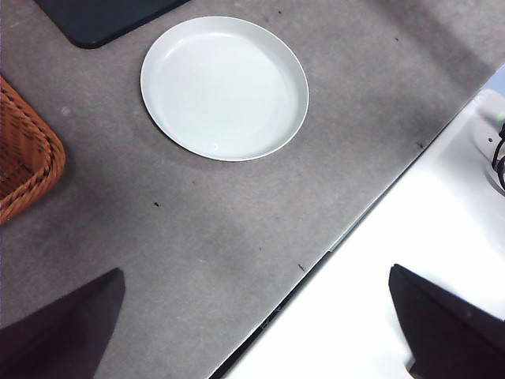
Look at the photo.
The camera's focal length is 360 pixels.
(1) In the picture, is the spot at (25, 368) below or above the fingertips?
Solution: Below.
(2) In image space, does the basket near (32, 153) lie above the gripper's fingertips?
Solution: Yes.
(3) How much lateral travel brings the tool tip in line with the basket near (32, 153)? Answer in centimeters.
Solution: 19.6 centimetres left.
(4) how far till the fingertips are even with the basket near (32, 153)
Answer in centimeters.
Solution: About 19.8 centimetres.
